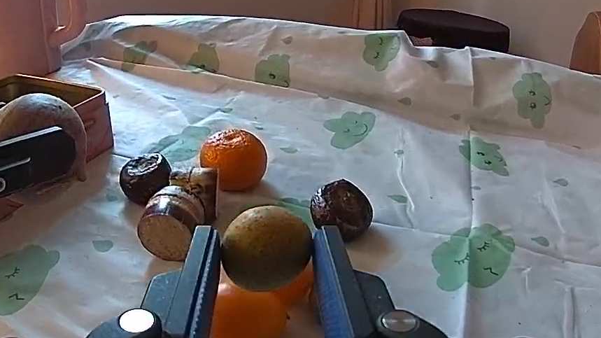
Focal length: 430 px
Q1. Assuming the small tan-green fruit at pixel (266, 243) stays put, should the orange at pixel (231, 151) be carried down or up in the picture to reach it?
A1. Down

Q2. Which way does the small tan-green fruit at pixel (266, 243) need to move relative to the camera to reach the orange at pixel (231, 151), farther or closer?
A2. Farther

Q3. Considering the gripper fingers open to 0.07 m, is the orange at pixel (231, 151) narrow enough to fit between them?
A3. Yep

